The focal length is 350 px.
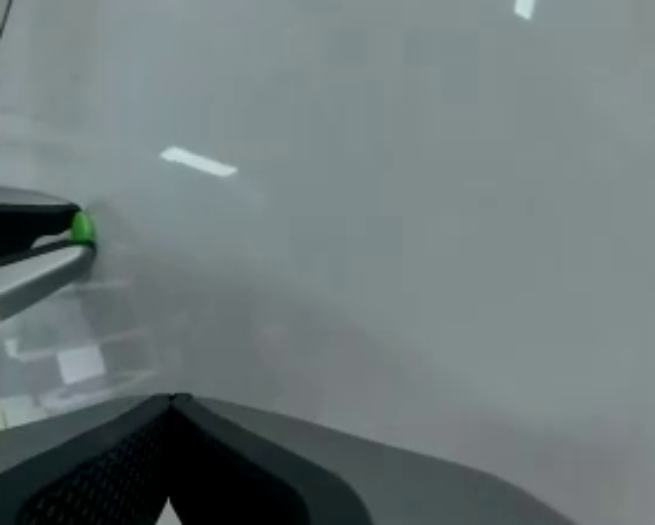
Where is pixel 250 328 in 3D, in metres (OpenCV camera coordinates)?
(-0.032, 0.029, 0.153)

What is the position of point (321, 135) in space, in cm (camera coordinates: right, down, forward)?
(0.0, -4.5, 12.5)

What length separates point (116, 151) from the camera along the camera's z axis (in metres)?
0.193

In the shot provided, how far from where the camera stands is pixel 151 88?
0.554 ft

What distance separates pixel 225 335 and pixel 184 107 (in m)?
0.115

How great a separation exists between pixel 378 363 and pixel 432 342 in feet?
0.066

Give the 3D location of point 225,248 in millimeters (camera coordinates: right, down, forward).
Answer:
(-45, -6, 155)

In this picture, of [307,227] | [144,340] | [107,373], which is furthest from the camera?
[107,373]

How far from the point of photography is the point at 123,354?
8.34 inches

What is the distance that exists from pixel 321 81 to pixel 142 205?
127mm

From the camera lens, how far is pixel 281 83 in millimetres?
130

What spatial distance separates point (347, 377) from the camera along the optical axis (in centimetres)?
13.3

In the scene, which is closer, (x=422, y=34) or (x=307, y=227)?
(x=422, y=34)

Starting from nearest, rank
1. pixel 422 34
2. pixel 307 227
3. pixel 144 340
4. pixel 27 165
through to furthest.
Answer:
pixel 422 34 < pixel 307 227 < pixel 144 340 < pixel 27 165

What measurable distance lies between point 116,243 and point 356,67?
0.180 metres

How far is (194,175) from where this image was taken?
15.9 cm

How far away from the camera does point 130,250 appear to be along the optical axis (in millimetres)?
195

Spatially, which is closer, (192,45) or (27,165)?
(192,45)

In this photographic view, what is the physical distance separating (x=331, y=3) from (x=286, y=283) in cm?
10.7

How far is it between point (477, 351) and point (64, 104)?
0.340m

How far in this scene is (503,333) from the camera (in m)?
0.107

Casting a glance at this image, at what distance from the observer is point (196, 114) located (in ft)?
0.504

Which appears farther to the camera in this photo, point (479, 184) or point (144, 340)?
point (144, 340)
